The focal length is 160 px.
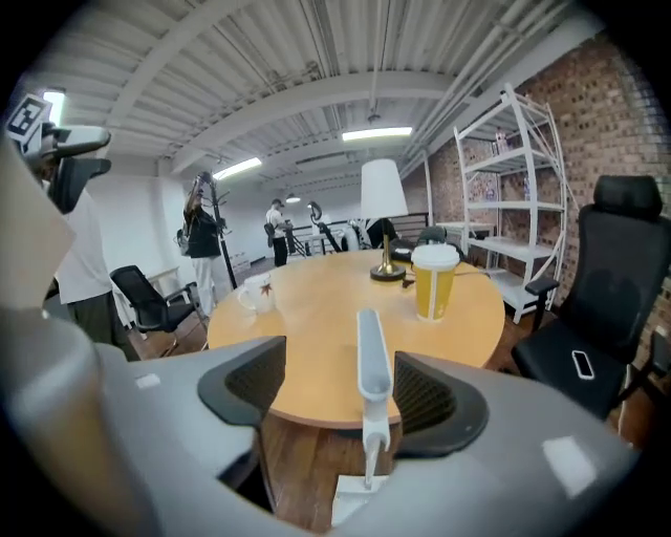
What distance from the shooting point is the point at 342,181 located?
15.397ft

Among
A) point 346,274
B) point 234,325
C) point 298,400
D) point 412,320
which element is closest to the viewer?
point 298,400

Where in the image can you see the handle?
[370, 363]

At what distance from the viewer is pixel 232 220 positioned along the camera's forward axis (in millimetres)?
4151

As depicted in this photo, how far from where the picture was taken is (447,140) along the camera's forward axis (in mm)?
2157

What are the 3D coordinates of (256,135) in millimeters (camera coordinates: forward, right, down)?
(2401, -1558, -2548)

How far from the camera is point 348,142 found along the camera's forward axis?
316.9cm

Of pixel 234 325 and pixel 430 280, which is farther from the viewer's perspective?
pixel 234 325

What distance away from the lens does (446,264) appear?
8.76 inches

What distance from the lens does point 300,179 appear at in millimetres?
4804

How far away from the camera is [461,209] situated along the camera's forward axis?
7.610ft

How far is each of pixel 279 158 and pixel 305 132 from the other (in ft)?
3.888

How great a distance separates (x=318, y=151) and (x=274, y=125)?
1355 mm

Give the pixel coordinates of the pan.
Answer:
[350,497]

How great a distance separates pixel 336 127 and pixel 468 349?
3.860 meters

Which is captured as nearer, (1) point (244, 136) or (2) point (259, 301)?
(2) point (259, 301)

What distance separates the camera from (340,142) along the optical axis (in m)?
3.195

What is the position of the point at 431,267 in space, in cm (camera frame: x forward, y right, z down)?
(23.3, 15.6, 0.5)

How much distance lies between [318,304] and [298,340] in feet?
0.444
